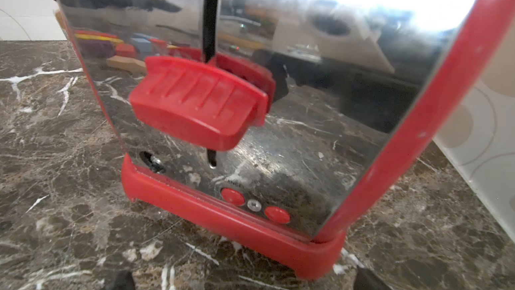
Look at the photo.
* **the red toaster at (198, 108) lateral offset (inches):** left by 0.6
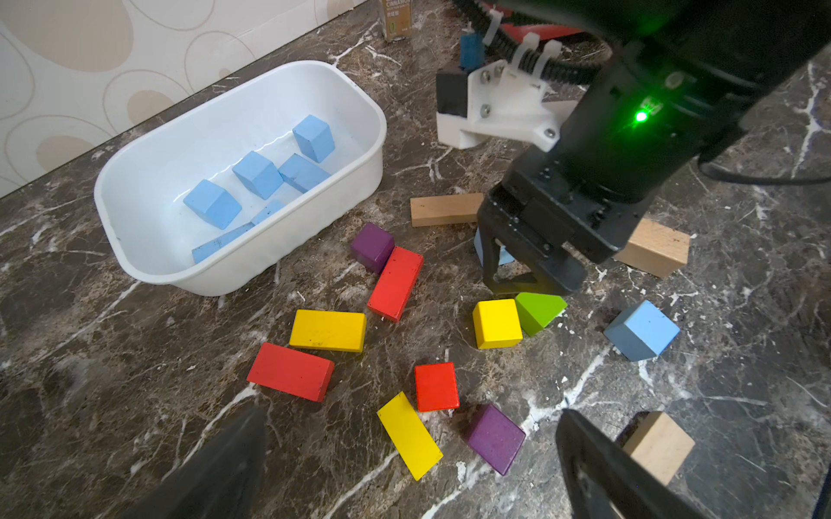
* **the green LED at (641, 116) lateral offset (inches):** right by 3.7
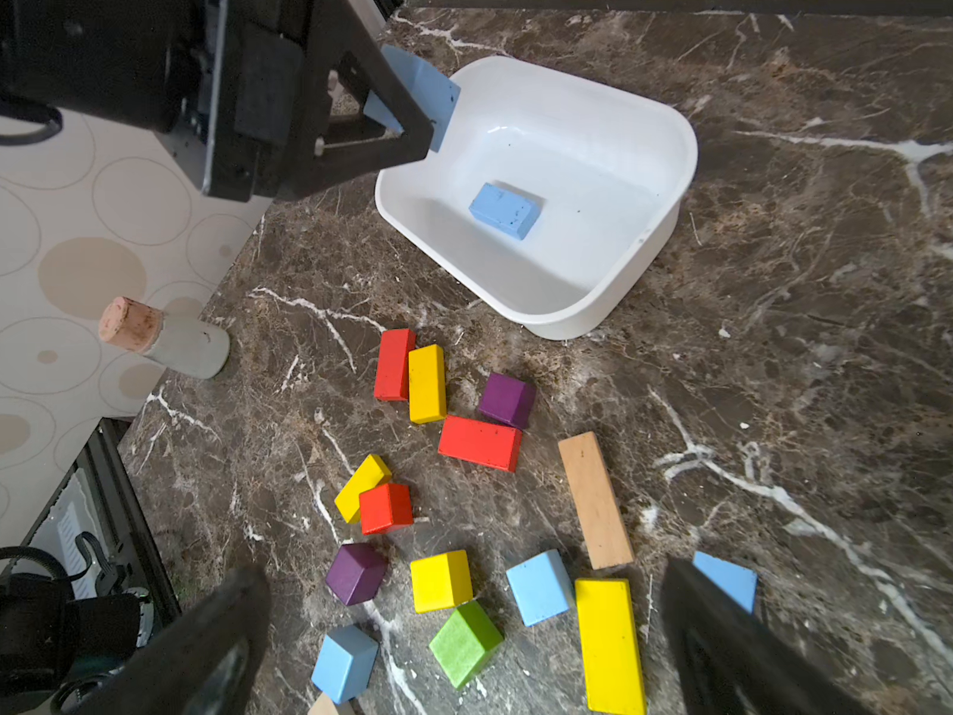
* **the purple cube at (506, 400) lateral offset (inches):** right by 1.1
